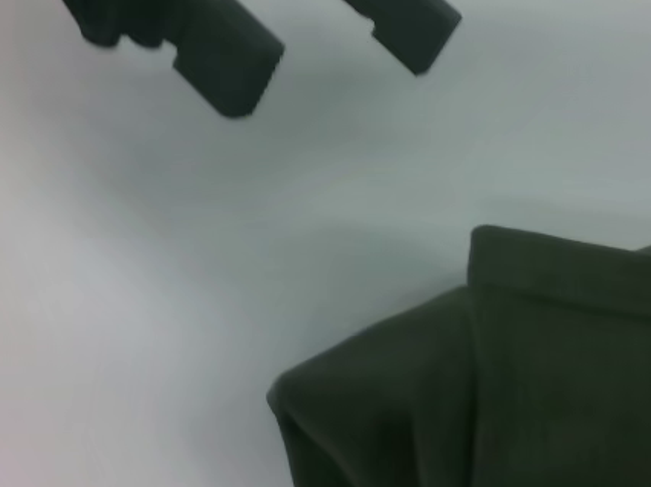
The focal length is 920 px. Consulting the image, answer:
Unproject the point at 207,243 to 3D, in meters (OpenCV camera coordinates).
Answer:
(-0.041, 0.000, 0.324)

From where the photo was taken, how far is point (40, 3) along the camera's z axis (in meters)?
0.38

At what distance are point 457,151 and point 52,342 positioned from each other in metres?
0.16

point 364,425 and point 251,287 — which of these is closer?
point 364,425

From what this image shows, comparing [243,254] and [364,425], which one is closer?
[364,425]

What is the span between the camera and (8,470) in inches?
10.97

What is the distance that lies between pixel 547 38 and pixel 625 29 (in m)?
0.03

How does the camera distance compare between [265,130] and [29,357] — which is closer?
[29,357]

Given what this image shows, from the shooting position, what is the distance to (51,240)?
323 millimetres

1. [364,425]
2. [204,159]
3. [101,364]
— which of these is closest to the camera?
[364,425]

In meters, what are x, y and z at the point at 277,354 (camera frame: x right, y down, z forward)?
(-0.015, 0.036, 0.300)

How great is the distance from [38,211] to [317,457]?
0.472ft

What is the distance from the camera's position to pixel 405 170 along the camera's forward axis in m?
0.34

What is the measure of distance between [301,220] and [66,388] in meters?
0.10

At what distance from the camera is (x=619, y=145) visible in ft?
1.14

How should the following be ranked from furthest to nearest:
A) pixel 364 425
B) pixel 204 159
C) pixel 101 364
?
pixel 204 159
pixel 101 364
pixel 364 425

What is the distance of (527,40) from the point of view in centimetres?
37.3

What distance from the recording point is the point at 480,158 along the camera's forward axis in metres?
0.34

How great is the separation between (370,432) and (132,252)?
124 millimetres

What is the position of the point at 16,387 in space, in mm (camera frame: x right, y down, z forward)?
(-94, 44, 293)

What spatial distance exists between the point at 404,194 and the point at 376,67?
6.1 centimetres

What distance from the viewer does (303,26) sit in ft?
1.23

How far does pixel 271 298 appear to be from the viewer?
313 mm
